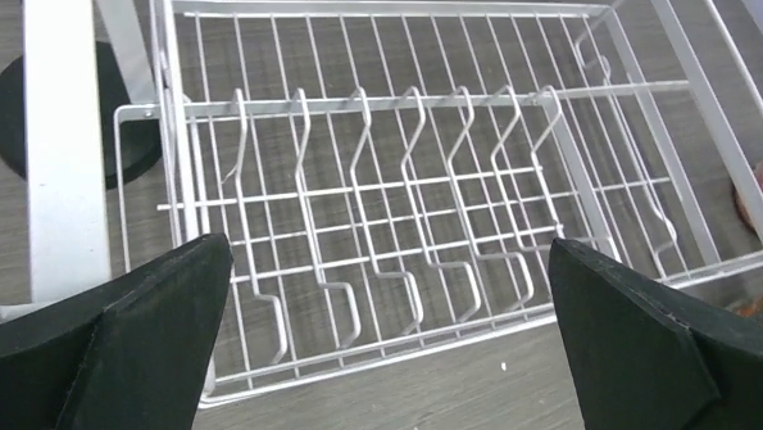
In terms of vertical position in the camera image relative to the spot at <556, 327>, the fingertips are further up.
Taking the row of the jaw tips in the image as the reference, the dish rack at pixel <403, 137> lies above it.
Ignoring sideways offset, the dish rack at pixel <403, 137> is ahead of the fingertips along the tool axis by 22.9 cm.
